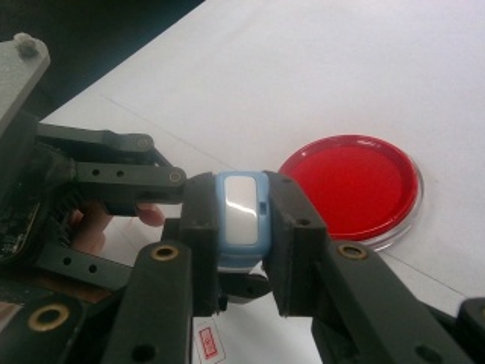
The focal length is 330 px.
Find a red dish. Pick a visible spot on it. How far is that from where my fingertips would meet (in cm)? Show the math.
Where the fingertips would meet: at (234, 200), depth ≈ 11.2 cm
Red dish: at (350, 185), depth ≈ 18.4 cm
Ahead = object depth − fingertip depth = 18.4 − 11.2 = 7.2 cm
Right of the fingertips ≈ 7.1 cm
Down from the fingertips ≈ -0.4 cm
Distance = √(ahead² + right² + down²) = √(7.2² + 7.1² + (-0.4)²) = 10.1 cm
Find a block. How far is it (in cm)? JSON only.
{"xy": [240, 199], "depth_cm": 9.0}
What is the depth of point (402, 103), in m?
0.23
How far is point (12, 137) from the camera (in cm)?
10.4
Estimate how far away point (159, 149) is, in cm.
30.1
